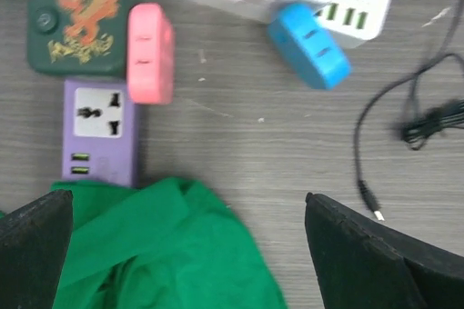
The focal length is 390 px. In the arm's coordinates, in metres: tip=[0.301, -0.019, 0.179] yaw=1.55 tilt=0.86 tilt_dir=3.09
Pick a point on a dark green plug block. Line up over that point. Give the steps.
Dark green plug block: pixel (80, 1)
Spot straight below the gripper: (185, 170)
Gap right in the image ~ -0.057 m
Gap up in the image ~ 0.097 m
Image right, in the arm's axes = (cos(yaw), sin(yaw)) = (cos(1.55), sin(1.55)) = (0.021, 1.000)
Image up, in the arm's axes = (-sin(yaw), cos(yaw)) = (-1.000, 0.021)
Move = gap right * image right + gap up * image up = -0.057 * (0.021, 1.000) + 0.097 * (-1.000, 0.021) = (-0.098, -0.055) m
Target = tip + move = (0.301, -0.019) + (-0.098, -0.055) = (0.203, -0.074) m
Length of the move = sqrt((-0.098)**2 + (-0.055)**2) = 0.112 m
Already lined up (within 0.02 m)? 0.112 >= 0.02, so no
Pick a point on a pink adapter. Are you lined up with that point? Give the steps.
Pink adapter: pixel (150, 29)
Spot straight below the gripper: (185, 170)
Gap right in the image ~ -0.020 m
Gap up in the image ~ 0.082 m
Image right, in the arm's axes = (cos(yaw), sin(yaw)) = (cos(1.55), sin(1.55)) = (0.021, 1.000)
Image up, in the arm's axes = (-sin(yaw), cos(yaw)) = (-1.000, 0.021)
Move = gap right * image right + gap up * image up = -0.020 * (0.021, 1.000) + 0.082 * (-1.000, 0.021) = (-0.082, -0.018) m
Target = tip + move = (0.301, -0.019) + (-0.082, -0.018) = (0.219, -0.037) m
Length of the move = sqrt((-0.082)**2 + (-0.018)**2) = 0.084 m
Lined up (within 0.02 m)? 0.084 >= 0.02, so no
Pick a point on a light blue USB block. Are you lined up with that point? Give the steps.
Light blue USB block: pixel (314, 55)
Spot straight below the gripper: (185, 170)
Gap right in the image ~ 0.074 m
Gap up in the image ~ 0.071 m
Image right, in the arm's axes = (cos(yaw), sin(yaw)) = (cos(1.55), sin(1.55)) = (0.021, 1.000)
Image up, in the arm's axes = (-sin(yaw), cos(yaw)) = (-1.000, 0.021)
Move = gap right * image right + gap up * image up = 0.074 * (0.021, 1.000) + 0.071 * (-1.000, 0.021) = (-0.069, 0.075) m
Target = tip + move = (0.301, -0.019) + (-0.069, 0.075) = (0.232, 0.056) m
Length of the move = sqrt((-0.069)**2 + 0.075**2) = 0.102 m
Lined up (within 0.02 m)? 0.102 >= 0.02, so no
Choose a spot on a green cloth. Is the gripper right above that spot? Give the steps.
Green cloth: pixel (169, 297)
Spot straight below the gripper: (185, 170)
Gap right in the image ~ -0.012 m
Gap up in the image ~ -0.094 m
Image right, in the arm's axes = (cos(yaw), sin(yaw)) = (cos(1.55), sin(1.55)) = (0.021, 1.000)
Image up, in the arm's axes = (-sin(yaw), cos(yaw)) = (-1.000, 0.021)
Move = gap right * image right + gap up * image up = -0.012 * (0.021, 1.000) + (-0.094) * (-1.000, 0.021) = (0.094, -0.014) m
Target = tip + move = (0.301, -0.019) + (0.094, -0.014) = (0.395, -0.033) m
Length of the move = sqrt(0.094**2 + (-0.014)**2) = 0.095 m
Lined up (within 0.02 m)? 0.095 >= 0.02, so no
